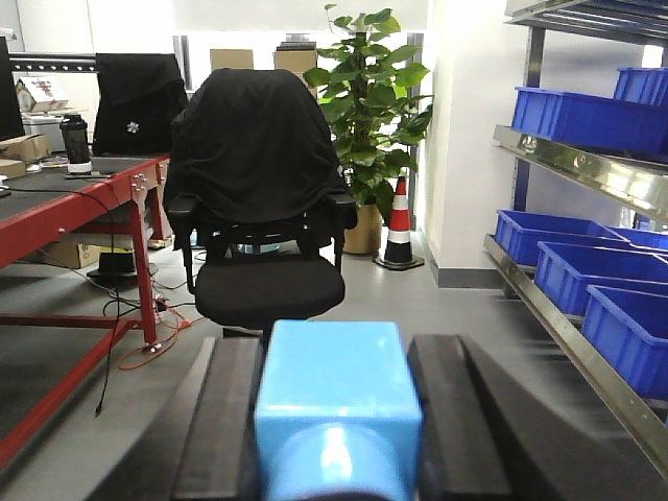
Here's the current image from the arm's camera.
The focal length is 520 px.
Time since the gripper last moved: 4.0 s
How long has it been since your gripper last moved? It has been 4.0 s since my gripper last moved.
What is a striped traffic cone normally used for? It is normally used to warn people of a hazard or mark off an area.
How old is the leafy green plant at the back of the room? I can't tell the plant's age from this photo.
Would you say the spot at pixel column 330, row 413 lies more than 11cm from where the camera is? No
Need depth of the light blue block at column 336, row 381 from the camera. ~9cm
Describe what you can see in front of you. I see a light blue object close up between dark gripper fingers, with a workshop behind it that has a black chair draped in dark cloth, a red-framed table on the left, a tall plant, a traffic cone, and blue bins on metal shelving on the right.
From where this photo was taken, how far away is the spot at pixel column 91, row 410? ~181cm
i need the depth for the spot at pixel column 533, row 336 ~223cm
